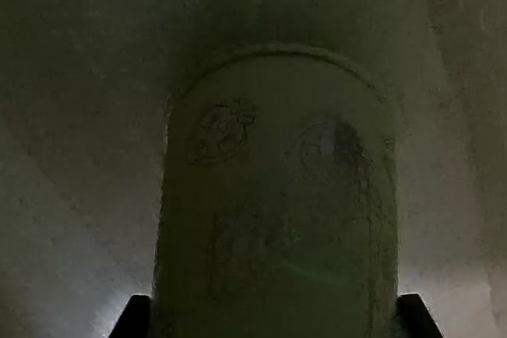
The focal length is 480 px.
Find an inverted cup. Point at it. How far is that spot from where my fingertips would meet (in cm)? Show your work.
Where the fingertips would meet: pixel (279, 311), depth ≈ 12.9 cm
Inverted cup: pixel (274, 230), depth ≈ 9.2 cm
Ahead = object depth - fingertip depth = 9.2 - 12.9 = -3.7 cm
Right of the fingertips ≈ -0.1 cm
Down from the fingertips ≈ -2.7 cm
Straight-line distance = √(ahead² + right² + down²) = √((-3.7)² + (-0.1)² + (-2.7)²) = 4.6 cm
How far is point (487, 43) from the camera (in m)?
0.139
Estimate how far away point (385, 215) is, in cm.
10.5
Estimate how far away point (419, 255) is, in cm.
18.9
